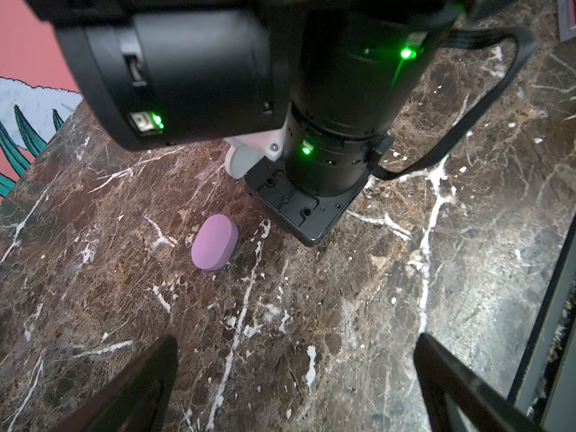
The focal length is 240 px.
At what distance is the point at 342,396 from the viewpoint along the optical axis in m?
0.22

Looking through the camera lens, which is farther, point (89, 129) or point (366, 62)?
point (89, 129)

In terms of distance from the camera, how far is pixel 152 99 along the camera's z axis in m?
0.07

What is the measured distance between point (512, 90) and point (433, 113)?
8.0cm

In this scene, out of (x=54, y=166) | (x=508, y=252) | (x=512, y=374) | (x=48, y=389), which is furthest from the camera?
(x=54, y=166)

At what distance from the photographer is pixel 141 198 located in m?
0.35

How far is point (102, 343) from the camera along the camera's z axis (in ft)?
0.98

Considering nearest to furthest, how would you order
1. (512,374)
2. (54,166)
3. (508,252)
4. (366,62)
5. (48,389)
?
(366,62), (512,374), (508,252), (48,389), (54,166)

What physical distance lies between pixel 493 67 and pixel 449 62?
0.04m

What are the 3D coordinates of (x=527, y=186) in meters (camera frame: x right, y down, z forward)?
(0.228, -0.026, 0.224)

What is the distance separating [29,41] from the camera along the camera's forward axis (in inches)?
15.86

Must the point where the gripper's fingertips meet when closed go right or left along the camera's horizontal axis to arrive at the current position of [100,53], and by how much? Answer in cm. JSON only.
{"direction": "left", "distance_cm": 4.5}

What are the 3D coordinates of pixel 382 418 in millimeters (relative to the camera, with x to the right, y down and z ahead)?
(80, 159, 208)

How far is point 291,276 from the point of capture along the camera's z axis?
0.26 meters

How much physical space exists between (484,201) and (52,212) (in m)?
0.58

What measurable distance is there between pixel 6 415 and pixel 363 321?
438 millimetres

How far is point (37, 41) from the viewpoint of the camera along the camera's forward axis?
1.345 feet

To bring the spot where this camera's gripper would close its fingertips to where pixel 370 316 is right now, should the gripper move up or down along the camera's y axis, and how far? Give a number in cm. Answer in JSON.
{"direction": "down", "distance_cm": 4.1}

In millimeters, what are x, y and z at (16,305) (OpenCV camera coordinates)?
(-383, 117, 353)

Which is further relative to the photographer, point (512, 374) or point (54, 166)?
point (54, 166)

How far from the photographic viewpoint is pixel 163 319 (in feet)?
0.94

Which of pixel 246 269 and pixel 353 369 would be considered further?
pixel 246 269

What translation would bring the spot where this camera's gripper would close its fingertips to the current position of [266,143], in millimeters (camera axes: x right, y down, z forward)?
(-16, -96, 76)

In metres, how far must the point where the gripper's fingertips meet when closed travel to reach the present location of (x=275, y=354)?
0.17

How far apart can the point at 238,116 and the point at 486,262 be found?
0.25m

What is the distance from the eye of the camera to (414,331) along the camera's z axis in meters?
0.22

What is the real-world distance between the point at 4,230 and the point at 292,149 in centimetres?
53.9
